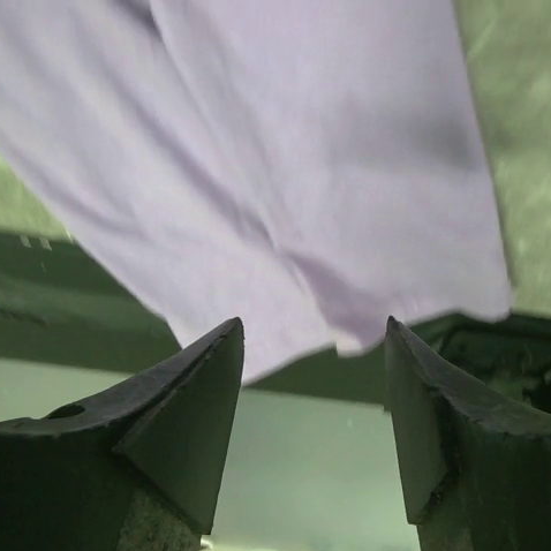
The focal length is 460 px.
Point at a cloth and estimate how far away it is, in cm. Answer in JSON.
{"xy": [269, 161], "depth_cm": 22.0}
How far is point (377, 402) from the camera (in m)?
0.353
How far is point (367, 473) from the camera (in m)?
0.437
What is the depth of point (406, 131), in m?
0.208
